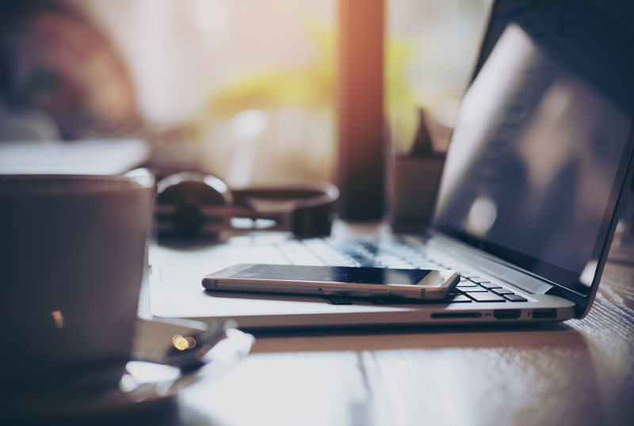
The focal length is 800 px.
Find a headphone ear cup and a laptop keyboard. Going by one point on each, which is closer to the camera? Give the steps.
Headphone ear cup: at (189, 203), depth ≈ 66.8 cm
Laptop keyboard: at (395, 260), depth ≈ 53.0 cm
Depths: 53.0 < 66.8
Answer: laptop keyboard
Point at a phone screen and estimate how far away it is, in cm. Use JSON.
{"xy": [335, 274], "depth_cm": 43.8}
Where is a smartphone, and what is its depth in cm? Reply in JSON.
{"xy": [333, 280], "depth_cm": 42.4}
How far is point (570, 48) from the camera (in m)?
0.49
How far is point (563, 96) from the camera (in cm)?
48.0
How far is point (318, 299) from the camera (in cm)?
41.8
